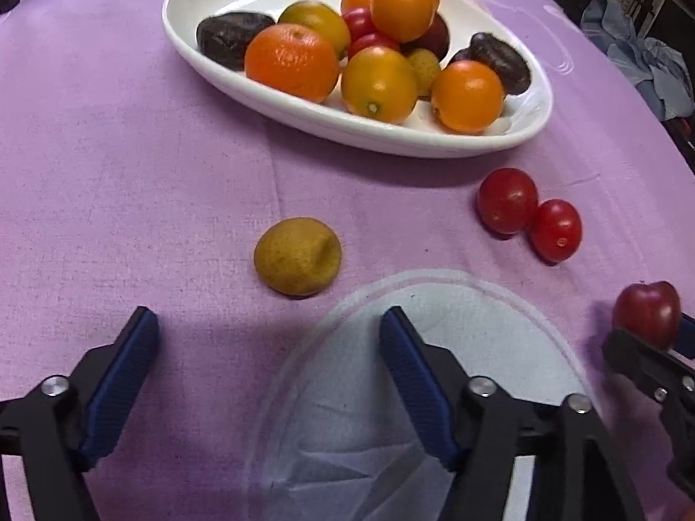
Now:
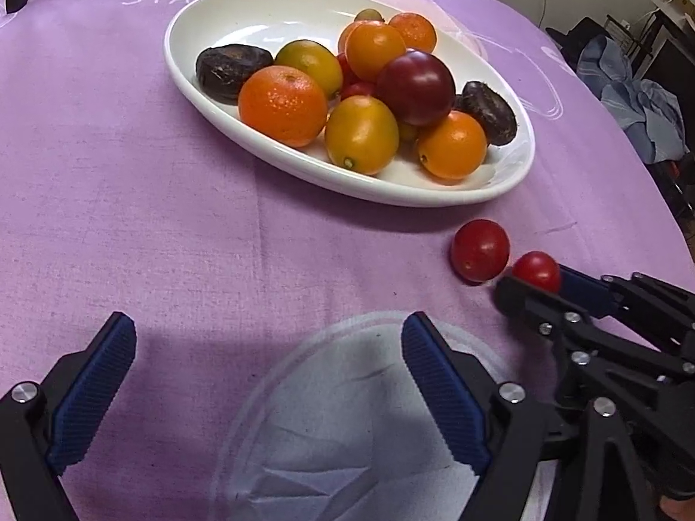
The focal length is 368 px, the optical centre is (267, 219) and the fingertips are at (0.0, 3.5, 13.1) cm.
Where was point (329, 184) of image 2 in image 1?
[347, 138]
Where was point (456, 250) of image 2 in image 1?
[483, 201]
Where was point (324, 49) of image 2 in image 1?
[328, 9]
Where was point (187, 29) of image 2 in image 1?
[184, 3]
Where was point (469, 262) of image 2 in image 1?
[497, 213]
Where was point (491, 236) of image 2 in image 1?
[518, 184]
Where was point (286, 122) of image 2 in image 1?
[297, 79]
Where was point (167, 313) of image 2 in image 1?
[182, 288]
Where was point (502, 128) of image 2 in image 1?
[517, 77]
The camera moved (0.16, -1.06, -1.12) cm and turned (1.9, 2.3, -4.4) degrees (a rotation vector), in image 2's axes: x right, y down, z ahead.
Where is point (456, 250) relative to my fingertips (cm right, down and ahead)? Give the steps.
In image 1: (483, 201)
Lens distortion: too large to triangulate
Depth ≈ 15.9 cm
Right of the camera ≈ 9.0 cm
Down from the camera ≈ 1.5 cm
From the fingertips = (right, down, depth) - fingertips = (9.0, 1.5, 15.9) - (0.0, 3.5, 13.1) = (9.0, -2.0, 2.8) cm
Between the fingers? no
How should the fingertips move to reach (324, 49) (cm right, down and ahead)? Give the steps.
In image 1: (328, 9)
Lens distortion: too large to triangulate
Depth ≈ 19.1 cm
Right of the camera ≈ 3.2 cm
Down from the camera ≈ -9.6 cm
From the fingertips = (right, down, depth) - fingertips = (3.2, -9.6, 19.1) - (0.0, 3.5, 13.1) = (3.2, -13.1, 6.0) cm
Between the fingers? no
